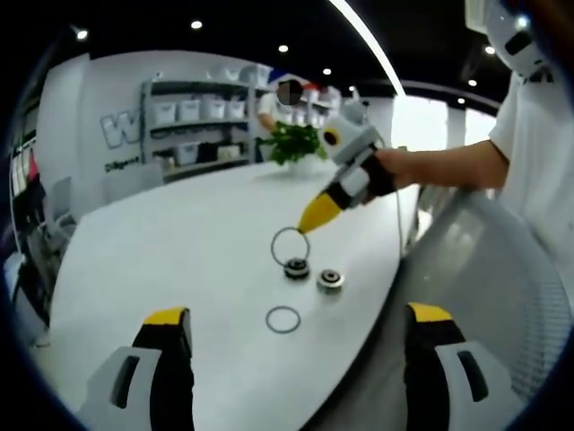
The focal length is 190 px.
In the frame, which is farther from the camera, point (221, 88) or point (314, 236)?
point (221, 88)

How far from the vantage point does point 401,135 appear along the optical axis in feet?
13.47

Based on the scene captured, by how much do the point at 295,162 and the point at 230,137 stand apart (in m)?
2.31

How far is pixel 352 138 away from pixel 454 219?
0.23 m

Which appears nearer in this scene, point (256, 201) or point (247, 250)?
point (247, 250)

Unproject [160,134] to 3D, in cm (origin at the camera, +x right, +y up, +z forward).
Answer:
(-174.3, 113.6, 188.8)

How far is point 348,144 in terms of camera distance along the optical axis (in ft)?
0.75

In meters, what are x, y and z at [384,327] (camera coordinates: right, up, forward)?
(0.126, -0.148, 0.212)

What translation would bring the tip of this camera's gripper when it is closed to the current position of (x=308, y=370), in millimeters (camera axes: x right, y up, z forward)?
(13, -103, 43)

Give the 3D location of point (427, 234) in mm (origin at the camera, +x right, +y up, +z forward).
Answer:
(262, -28, 305)

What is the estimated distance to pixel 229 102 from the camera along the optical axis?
2.00 metres

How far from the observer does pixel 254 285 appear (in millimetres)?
282

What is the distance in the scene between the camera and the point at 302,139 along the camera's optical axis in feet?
2.84

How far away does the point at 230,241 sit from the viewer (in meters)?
0.40

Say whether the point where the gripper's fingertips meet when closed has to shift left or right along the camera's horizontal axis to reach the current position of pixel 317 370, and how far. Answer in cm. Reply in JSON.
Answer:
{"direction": "right", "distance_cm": 2.3}

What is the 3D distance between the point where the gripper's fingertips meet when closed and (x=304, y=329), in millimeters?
124

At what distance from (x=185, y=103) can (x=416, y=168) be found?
2270 mm

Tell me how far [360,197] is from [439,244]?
18.7 cm

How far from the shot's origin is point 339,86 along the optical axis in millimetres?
4189

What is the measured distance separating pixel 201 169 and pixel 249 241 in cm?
255.3

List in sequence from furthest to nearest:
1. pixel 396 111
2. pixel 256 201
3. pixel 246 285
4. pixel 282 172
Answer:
pixel 396 111 > pixel 282 172 > pixel 256 201 > pixel 246 285

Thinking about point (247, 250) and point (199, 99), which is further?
point (199, 99)

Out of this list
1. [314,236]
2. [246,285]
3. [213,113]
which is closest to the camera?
[246,285]

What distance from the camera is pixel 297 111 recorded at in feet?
10.55

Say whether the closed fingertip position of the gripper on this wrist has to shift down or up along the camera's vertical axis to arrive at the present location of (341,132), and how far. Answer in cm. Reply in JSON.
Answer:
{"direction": "up", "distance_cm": 17.4}

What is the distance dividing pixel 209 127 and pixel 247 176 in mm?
2022

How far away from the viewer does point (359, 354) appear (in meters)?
0.18
